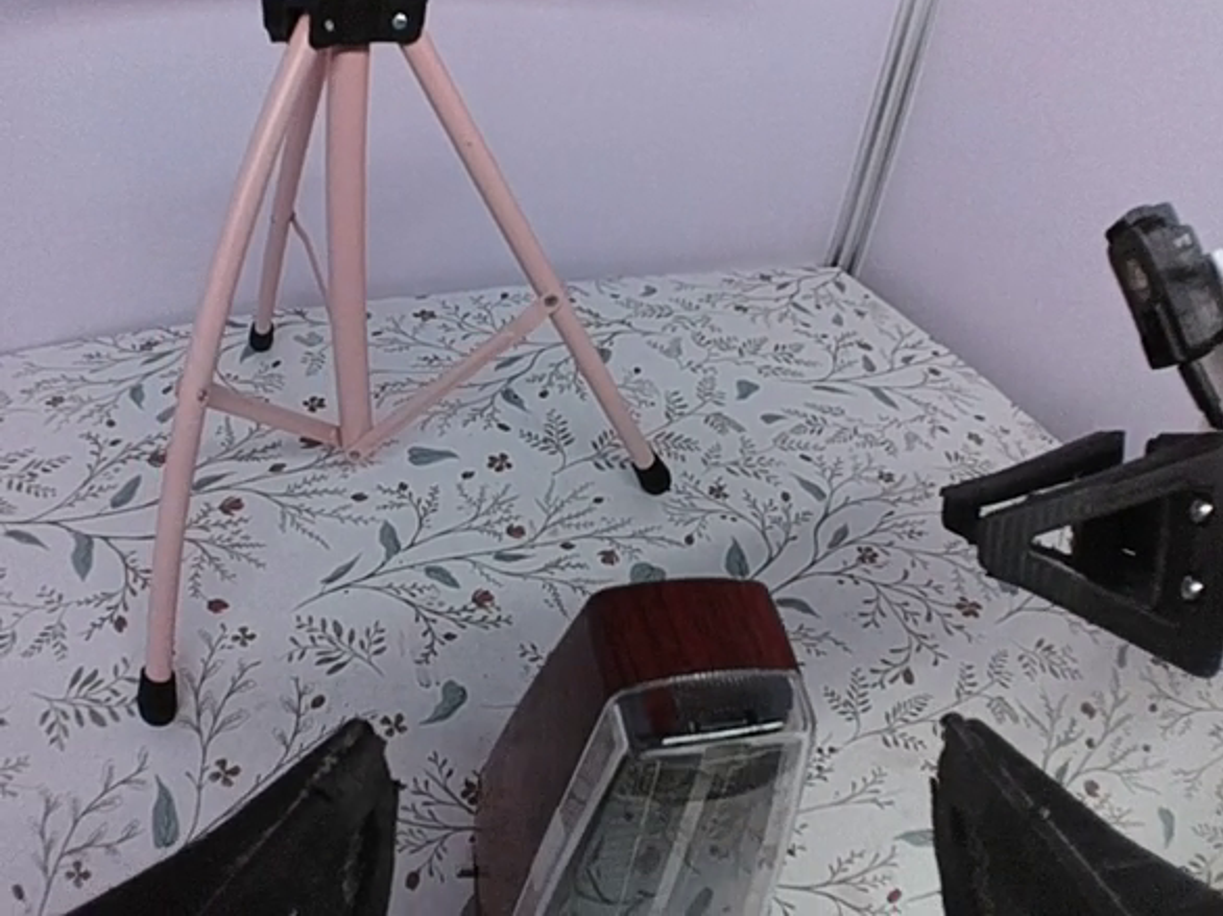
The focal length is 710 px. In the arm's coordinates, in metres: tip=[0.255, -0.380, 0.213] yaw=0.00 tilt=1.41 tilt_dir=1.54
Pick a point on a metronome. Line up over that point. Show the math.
Metronome: pixel (648, 768)
Where the gripper would land: (607, 873)
Offset right in the image: about 0.001 m
Offset up in the image: about 0.009 m
Image right, in the arm's axes = (cos(yaw), sin(yaw)) = (cos(0.00), sin(0.00)) = (1.000, 0.000)
Image up, in the arm's axes = (-sin(yaw), cos(yaw)) = (0.000, 1.000)
Move = offset right * image right + offset up * image up = 0.001 * (1.000, 0.000) + 0.009 * (0.000, 1.000) = (0.001, 0.009) m
Target = tip + move = (0.255, -0.380) + (0.001, 0.009) = (0.256, -0.371) m
Length of the move = sqrt(0.001^2 + 0.009^2) = 0.009 m
Lined up to begin with (within 0.02 m)? 0.009 < 0.02, so yes
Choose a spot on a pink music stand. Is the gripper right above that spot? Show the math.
Pink music stand: pixel (349, 9)
Where the gripper would land: (607, 873)
Offset right in the image: about -0.141 m
Offset up in the image: about 0.232 m
Image right, in the arm's axes = (cos(yaw), sin(yaw)) = (cos(0.00), sin(0.00)) = (1.000, 0.000)
Image up, in the arm's axes = (-sin(yaw), cos(yaw)) = (0.000, 1.000)
Move = offset right * image right + offset up * image up = -0.141 * (1.000, 0.000) + 0.232 * (0.000, 1.000) = (-0.141, 0.232) m
Target = tip + move = (0.255, -0.380) + (-0.141, 0.232) = (0.114, -0.148) m
Length of the move = sqrt((-0.141)^2 + 0.232^2) = 0.271 m
Lined up (within 0.02 m)? 0.271 >= 0.02, so no
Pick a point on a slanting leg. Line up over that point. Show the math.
Slanting leg: pixel (424, 61)
Where the gripper would land: (607, 873)
Offset right in the image: about -0.113 m
Offset up in the image: about 0.253 m
Image right, in the arm's axes = (cos(yaw), sin(yaw)) = (cos(0.00), sin(0.00)) = (1.000, 0.000)
Image up, in the arm's axes = (-sin(yaw), cos(yaw)) = (0.000, 1.000)
Move = offset right * image right + offset up * image up = -0.113 * (1.000, 0.000) + 0.253 * (0.000, 1.000) = (-0.113, 0.253) m
Target = tip + move = (0.255, -0.380) + (-0.113, 0.253) = (0.142, -0.127) m
Length of the move = sqrt((-0.113)^2 + 0.253^2) = 0.277 m
Lined up to begin with (within 0.02 m)? 0.277 >= 0.02, so no
